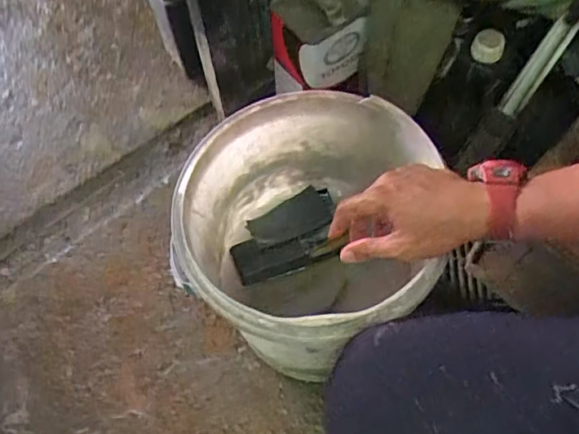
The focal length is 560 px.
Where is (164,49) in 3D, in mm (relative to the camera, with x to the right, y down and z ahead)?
(-225, -301, 1006)

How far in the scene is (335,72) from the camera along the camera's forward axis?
2.522 ft

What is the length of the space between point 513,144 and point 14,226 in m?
0.788

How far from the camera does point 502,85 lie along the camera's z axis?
2.528 ft

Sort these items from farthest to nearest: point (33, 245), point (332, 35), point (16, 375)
point (33, 245) → point (16, 375) → point (332, 35)

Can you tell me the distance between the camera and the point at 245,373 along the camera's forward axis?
796 mm

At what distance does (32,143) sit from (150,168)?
0.204 m

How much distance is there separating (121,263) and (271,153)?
0.329 metres

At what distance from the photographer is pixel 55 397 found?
0.796 metres

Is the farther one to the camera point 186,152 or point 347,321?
point 186,152

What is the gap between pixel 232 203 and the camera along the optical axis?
72.5 centimetres

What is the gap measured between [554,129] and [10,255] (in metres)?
0.862

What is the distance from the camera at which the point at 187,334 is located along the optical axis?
829mm

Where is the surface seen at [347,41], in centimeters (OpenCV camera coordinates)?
(7.6, -23.0, 73.3)

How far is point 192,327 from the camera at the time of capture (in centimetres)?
83.4

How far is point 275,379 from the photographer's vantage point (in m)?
0.787

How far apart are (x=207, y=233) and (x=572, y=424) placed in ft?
1.412

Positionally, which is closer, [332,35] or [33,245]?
[332,35]

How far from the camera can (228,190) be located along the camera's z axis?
0.702 meters

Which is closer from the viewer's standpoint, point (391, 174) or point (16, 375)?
point (391, 174)

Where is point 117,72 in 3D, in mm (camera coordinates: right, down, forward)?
(-292, -246, 952)

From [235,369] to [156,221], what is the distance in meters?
0.273

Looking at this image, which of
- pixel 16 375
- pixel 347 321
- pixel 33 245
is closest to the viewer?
pixel 347 321
